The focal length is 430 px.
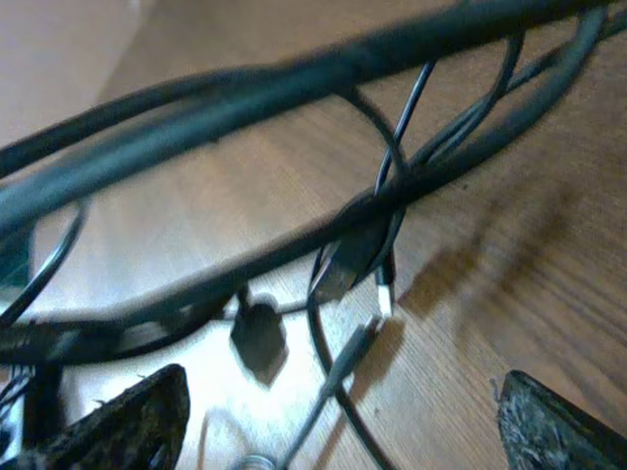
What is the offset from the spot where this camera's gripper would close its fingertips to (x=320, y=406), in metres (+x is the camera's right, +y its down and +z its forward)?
(-0.004, 0.044, 0.099)

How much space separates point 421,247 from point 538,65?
9.2cm

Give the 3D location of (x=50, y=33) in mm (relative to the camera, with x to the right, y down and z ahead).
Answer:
(-380, -293, 641)

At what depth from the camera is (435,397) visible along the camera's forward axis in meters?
0.157

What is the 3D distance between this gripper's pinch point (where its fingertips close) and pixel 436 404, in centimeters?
7.8

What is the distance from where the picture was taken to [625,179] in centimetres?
13.5

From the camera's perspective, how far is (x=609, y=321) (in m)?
0.125

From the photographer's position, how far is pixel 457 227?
17.4 centimetres

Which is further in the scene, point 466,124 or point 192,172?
point 192,172

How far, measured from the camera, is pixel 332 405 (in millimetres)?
189

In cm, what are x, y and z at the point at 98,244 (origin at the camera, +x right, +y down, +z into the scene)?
(-23.1, 1.1, 47.6)

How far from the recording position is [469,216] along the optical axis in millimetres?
172

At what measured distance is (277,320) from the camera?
0.233 metres

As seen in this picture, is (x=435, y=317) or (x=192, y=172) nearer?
(x=435, y=317)

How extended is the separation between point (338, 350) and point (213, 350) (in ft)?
0.331

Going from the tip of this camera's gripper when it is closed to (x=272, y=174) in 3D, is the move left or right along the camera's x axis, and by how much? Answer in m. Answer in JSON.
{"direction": "left", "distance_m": 0.034}

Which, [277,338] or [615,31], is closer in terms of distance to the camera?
[615,31]

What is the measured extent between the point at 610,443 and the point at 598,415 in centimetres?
7.7

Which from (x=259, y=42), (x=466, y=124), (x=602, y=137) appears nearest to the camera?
(x=602, y=137)

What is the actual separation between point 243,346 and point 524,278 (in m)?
0.159

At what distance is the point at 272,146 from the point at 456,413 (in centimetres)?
21.0

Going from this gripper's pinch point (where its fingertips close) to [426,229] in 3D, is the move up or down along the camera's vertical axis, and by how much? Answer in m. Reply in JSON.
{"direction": "up", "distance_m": 0.037}

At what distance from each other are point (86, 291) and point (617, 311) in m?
0.463

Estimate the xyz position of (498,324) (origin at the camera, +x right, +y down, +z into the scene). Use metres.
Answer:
(0.067, 0.033, 0.149)

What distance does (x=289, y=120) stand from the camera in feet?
0.964

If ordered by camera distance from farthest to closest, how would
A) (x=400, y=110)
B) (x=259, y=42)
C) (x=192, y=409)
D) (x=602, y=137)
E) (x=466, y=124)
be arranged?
(x=259, y=42)
(x=192, y=409)
(x=400, y=110)
(x=466, y=124)
(x=602, y=137)

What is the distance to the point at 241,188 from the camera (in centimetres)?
30.8
